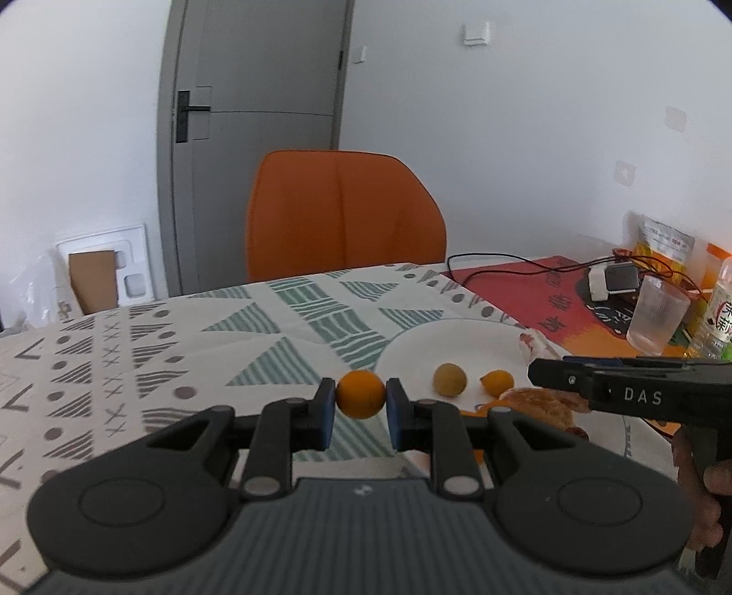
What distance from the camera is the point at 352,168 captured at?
0.73 metres

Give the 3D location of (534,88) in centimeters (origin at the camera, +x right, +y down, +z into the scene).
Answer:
(46.6, -59.1, 69.7)

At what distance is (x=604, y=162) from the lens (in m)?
0.60

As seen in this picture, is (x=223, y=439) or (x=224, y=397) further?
(x=224, y=397)

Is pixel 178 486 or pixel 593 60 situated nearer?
pixel 178 486

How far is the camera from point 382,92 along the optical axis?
1230 mm

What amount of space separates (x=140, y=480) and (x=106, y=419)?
0.691 ft

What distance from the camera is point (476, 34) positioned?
767 millimetres

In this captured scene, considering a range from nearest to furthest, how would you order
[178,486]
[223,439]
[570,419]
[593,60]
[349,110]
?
[178,486], [223,439], [570,419], [593,60], [349,110]

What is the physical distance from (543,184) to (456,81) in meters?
0.47

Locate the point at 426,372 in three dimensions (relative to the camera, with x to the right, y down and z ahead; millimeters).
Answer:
(52, 54, 271)

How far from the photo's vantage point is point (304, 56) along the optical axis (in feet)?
4.18

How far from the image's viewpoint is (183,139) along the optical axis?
3.881 ft

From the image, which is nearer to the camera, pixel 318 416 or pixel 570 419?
pixel 318 416

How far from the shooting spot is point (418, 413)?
10.5 centimetres

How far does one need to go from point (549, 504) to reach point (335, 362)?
0.26 m

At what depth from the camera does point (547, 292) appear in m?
0.52

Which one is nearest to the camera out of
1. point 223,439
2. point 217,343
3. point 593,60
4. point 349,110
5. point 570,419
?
point 223,439

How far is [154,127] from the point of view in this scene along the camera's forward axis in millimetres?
1093

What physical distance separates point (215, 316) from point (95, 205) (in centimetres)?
132.0

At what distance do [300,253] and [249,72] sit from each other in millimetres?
1143

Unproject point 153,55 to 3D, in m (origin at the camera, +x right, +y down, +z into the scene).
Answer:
(-0.874, -1.045, 0.921)

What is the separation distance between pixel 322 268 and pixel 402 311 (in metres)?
0.35
